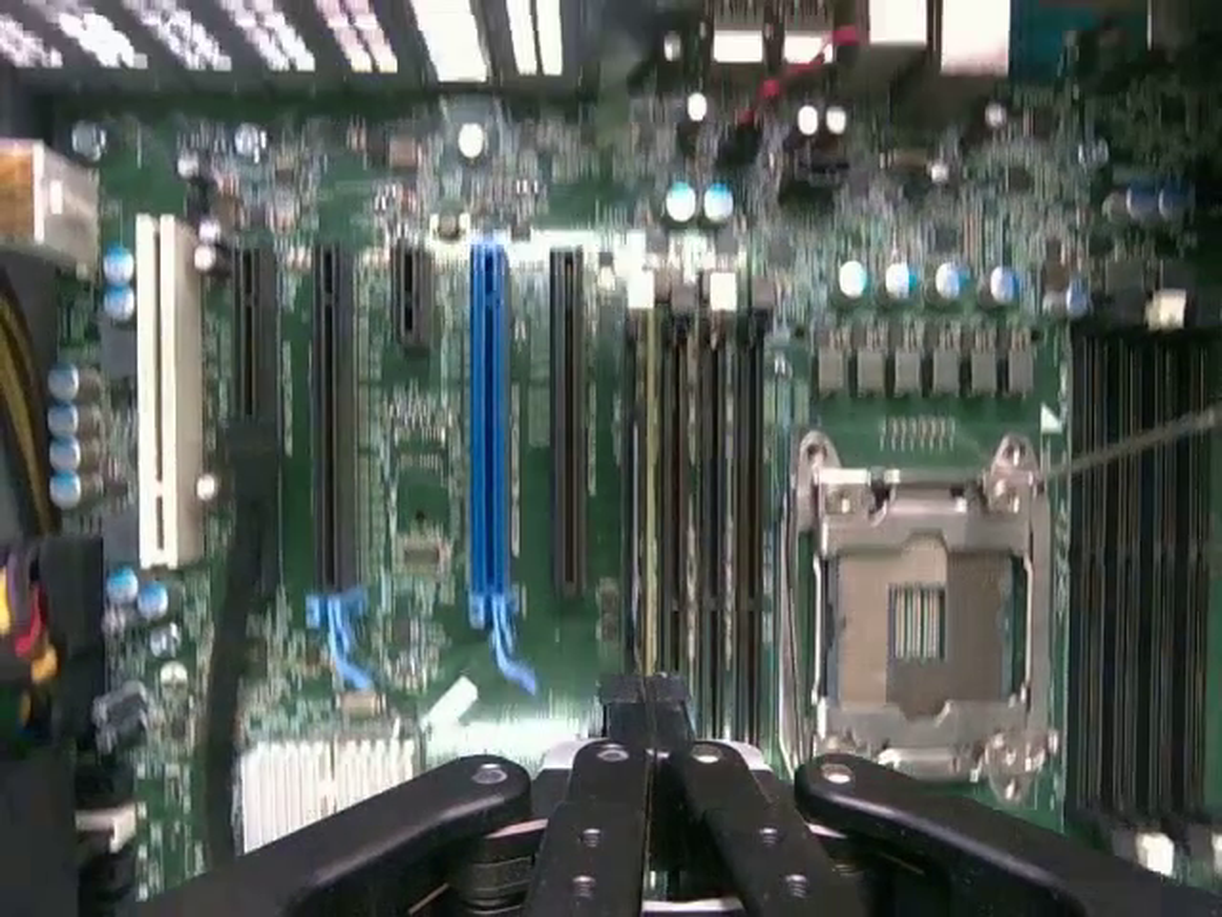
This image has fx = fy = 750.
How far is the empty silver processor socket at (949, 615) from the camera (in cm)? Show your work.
Physical span ≈ 6.8 cm
Edges: (814, 618), (1049, 614)
Span in pixels = √((1049 - 814)² + (618 - 614)²) = 235 px
Distance = focal length × physical span / span in pixels = 750 × 6.8 / 235 = 21.7 cm
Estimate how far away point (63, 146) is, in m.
0.198
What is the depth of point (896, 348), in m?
0.206
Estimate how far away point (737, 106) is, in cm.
20.3
